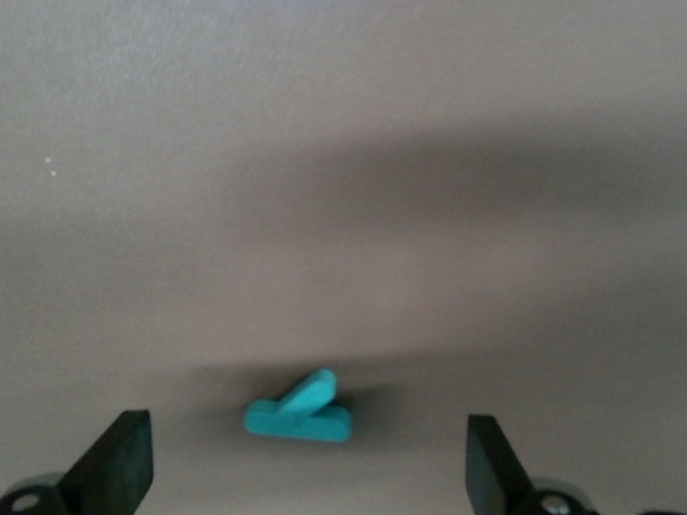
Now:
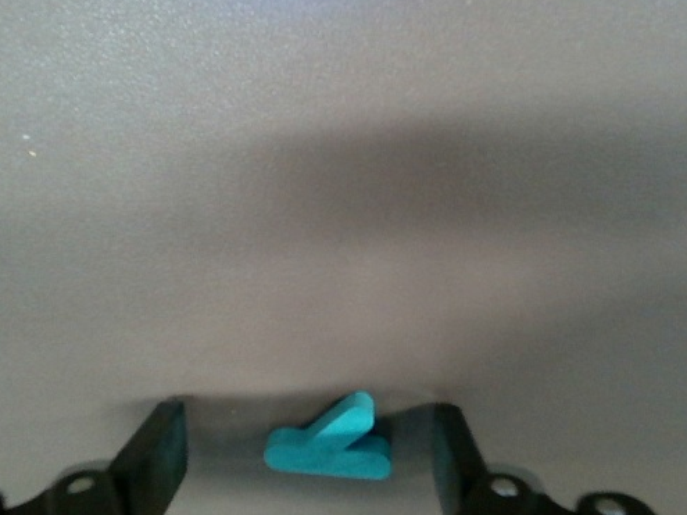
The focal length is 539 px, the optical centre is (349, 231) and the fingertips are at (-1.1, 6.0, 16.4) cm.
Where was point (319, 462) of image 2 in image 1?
[289, 427]
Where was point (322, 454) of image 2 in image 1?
[291, 420]
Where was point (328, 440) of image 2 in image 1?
[296, 409]
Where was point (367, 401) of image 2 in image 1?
[329, 377]
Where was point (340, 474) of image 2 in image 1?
[306, 436]
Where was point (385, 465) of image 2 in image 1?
[344, 429]
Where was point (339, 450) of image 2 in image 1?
[305, 417]
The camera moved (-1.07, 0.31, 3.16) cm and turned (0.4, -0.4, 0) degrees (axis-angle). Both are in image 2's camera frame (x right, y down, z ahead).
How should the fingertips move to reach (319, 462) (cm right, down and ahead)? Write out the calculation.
Match in image 1: (289, 427)
Lens distortion: small
Corrected for the turn = (289, 427) rotated by (-0.4, 0.4, 0) degrees = (293, 431)
Parallax in y = 431 − 462 = -31 px
Pixels from centre = 431 − 231 = 200 px
Depth = (focal length × move down − pixels from centre × move ahead) ÷ parallax = (539 × 0.31 − 200 × 3.16) ÷ (-31) = (167.09 − 632) ÷ (-31) = -464.91 ÷ (-31) = 15.0 cm
Right of the camera = (x − centre x) × depth ÷ focal length = (319 − 349) × 15.0 ÷ 539 = -0.8 cm
Down from the camera = (y − centre y) × depth ÷ focal length = (462 − 231) × 15.0 ÷ 539 = 6.4 cm
From the fingertips = (right, down, depth) − fingertips = (-0.8, 6.4, 15.0) − (-1.1, 6.0, 16.4) = (0.3, 0.4, -1.4) cm
Between the fingers? yes
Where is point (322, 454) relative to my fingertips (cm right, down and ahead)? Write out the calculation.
Match in image 1: (291, 420)
Lens distortion: small
Corrected for the turn = (291, 420) rotated by (-0.4, 0.4, 0) degrees = (295, 424)
Parallax in y = 424 − 454 = -30 px
Pixels from centre = 424 − 231 = 193 px
Depth = (focal length × move down − pixels from centre × move ahead) ÷ parallax = (539 × 0.31 − 193 × 3.16) ÷ (-30) = (167.09 − 609.88) ÷ (-30) = -442.79 ÷ (-30) = 14.8 cm
Right of the camera = (x − centre x) × depth ÷ focal length = (322 − 349) × 14.8 ÷ 539 = -0.7 cm
Down from the camera = (y − centre y) × depth ÷ focal length = (454 − 231) × 14.8 ÷ 539 = 6.1 cm
From the fingertips = (right, down, depth) − fingertips = (-0.7, 6.1, 14.8) − (-1.1, 6.0, 16.4) = (0.4, 0.1, -1.6) cm
Between the fingers? yes
